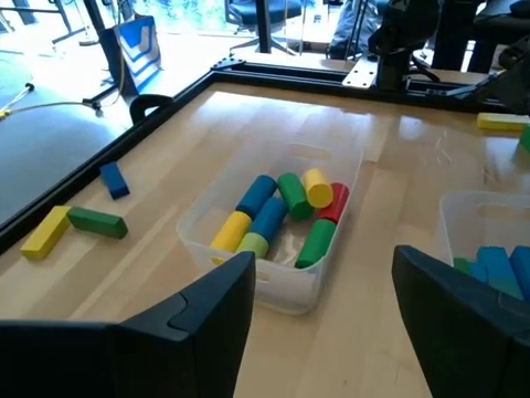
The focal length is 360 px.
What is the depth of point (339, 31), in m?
2.888
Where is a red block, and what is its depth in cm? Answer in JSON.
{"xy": [332, 211], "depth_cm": 39.9}
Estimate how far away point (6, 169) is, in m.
2.156
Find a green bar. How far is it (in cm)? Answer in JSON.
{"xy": [315, 239], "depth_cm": 37.1}
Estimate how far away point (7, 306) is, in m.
0.370
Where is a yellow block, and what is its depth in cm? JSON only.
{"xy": [48, 233], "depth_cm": 42.7}
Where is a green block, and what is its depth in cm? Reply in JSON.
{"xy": [98, 222], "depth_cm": 42.8}
